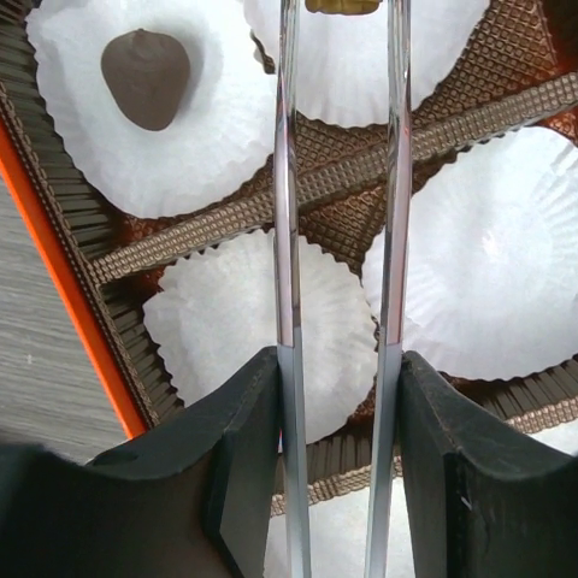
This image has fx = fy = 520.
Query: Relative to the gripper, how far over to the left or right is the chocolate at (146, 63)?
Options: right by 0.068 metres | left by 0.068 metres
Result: left by 0.068 metres
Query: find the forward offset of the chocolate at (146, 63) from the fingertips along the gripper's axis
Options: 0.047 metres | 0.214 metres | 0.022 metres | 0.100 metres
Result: 0.100 metres
